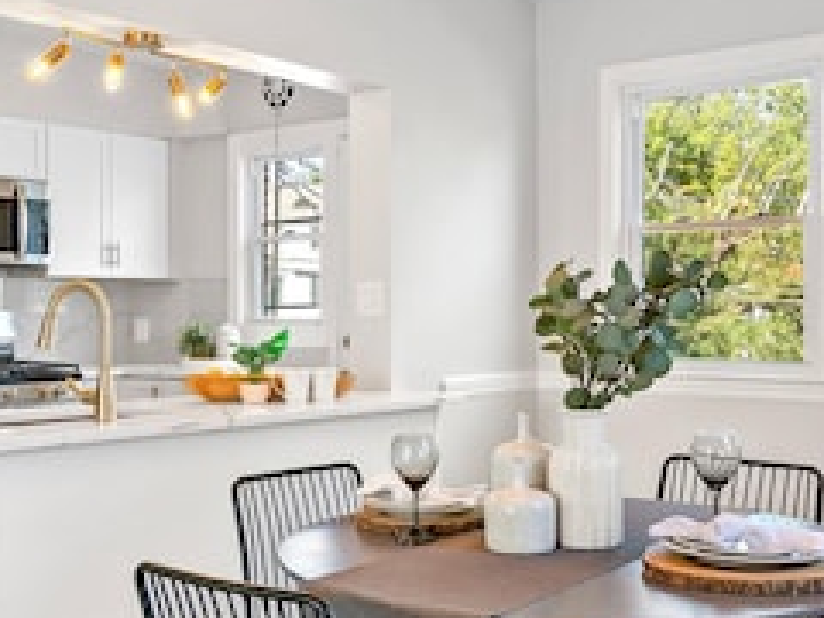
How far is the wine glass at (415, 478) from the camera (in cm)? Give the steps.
Edge pixels: (414, 432), (414, 543)
Real size ≈ 22.8 cm
Size in pixels = 543 - 432 = 111 px
Focal length ≈ 1210 px
Depth = focal length × real size / size in pixels = 1210 × 22.8 / 111 = 248.5 cm
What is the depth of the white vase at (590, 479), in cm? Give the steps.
Edge pixels: (580, 409), (590, 551)
Real size ≈ 27.8 cm
Size in pixels = √((590 - 580)² + (551 - 409)²) = 142 px
Depth = focal length × real size / size in pixels = 1210 × 27.8 / 142 = 236.9 cm
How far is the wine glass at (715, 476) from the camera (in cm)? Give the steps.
Edge pixels: (695, 433), (720, 513)
Real size ≈ 17.4 cm
Size in pixels = √((720 - 695)² + (513 - 433)²) = 84 px
Depth = focal length × real size / size in pixels = 1210 × 17.4 / 84 = 250.6 cm
